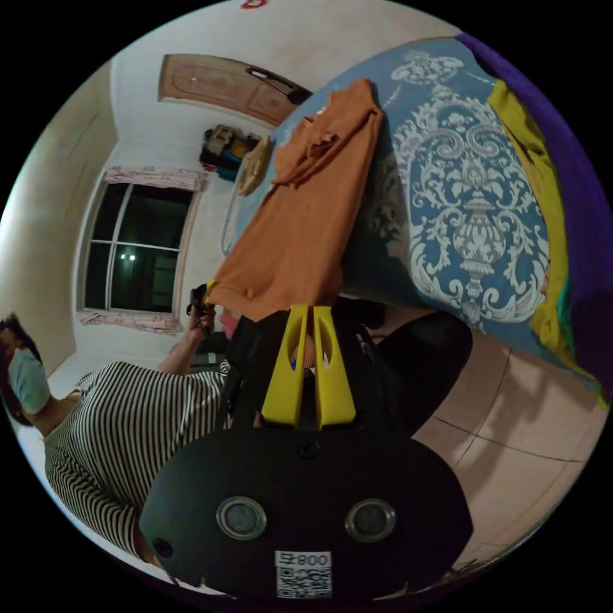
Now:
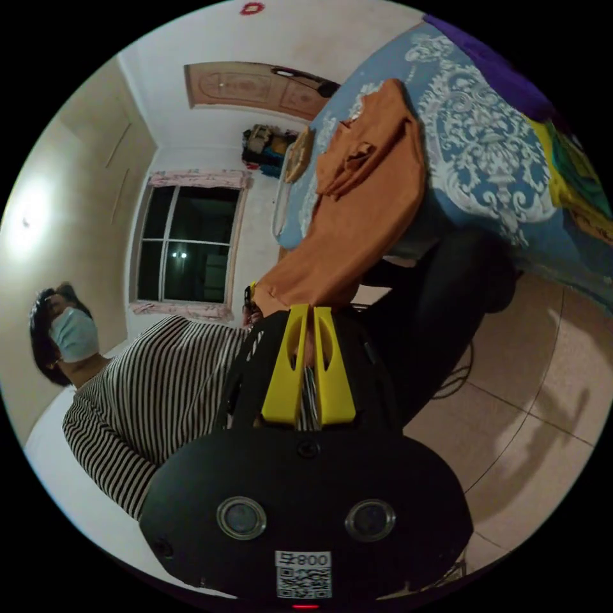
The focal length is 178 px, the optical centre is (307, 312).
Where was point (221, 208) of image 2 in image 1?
[173, 210]
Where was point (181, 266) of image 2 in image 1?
[129, 271]
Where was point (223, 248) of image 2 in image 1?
[172, 253]
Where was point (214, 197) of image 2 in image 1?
[167, 198]
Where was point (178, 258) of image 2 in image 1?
[126, 262]
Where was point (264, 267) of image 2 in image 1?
[214, 275]
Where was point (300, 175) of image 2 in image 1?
[253, 189]
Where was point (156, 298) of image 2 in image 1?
[103, 307]
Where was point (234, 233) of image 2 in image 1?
[184, 238]
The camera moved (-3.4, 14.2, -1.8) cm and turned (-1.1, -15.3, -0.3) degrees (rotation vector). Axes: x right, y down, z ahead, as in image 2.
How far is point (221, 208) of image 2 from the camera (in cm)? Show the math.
In image 1: (173, 210)
Lens distortion: too large to triangulate
Depth by eye ≈ 330.5 cm
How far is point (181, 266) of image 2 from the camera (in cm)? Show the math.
In image 1: (129, 271)
Lens distortion: too large to triangulate
Depth by eye ≈ 335.6 cm
